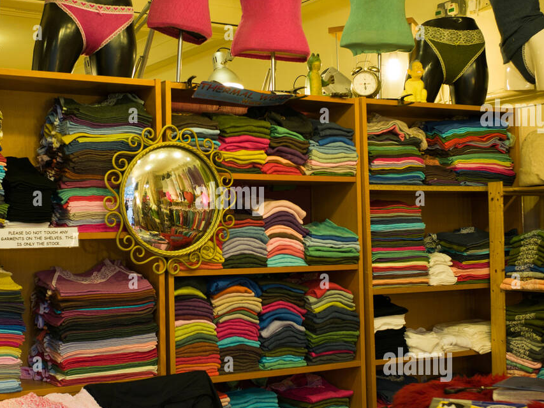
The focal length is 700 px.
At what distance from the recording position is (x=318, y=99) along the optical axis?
3276 millimetres

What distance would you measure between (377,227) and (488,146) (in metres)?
0.80

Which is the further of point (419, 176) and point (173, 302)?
point (419, 176)

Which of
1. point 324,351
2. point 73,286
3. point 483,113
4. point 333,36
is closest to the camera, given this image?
point 73,286

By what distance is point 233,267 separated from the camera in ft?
9.87

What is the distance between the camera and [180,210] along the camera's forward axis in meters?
2.88

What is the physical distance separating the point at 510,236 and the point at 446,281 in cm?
43

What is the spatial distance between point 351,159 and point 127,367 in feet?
4.60

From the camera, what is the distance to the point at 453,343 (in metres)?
3.56

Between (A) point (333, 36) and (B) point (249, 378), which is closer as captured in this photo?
(B) point (249, 378)

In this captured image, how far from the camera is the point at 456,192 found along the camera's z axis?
396cm

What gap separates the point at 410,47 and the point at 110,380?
1.99m

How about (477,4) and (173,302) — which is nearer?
(173,302)

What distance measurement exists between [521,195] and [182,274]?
1875 millimetres

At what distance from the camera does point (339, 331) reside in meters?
3.23

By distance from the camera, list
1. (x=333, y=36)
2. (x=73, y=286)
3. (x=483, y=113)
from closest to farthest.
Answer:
(x=73, y=286) < (x=483, y=113) < (x=333, y=36)

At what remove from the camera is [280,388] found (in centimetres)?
330

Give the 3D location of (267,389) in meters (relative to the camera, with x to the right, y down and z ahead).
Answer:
(-0.02, 0.86, 3.25)

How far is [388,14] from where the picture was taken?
128 inches

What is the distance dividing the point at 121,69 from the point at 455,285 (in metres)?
1.95

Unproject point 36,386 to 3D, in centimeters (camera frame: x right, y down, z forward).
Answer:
(-91, 70, 264)

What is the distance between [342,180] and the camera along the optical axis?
329 centimetres

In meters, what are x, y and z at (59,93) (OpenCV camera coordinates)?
(-0.91, -0.47, 2.97)
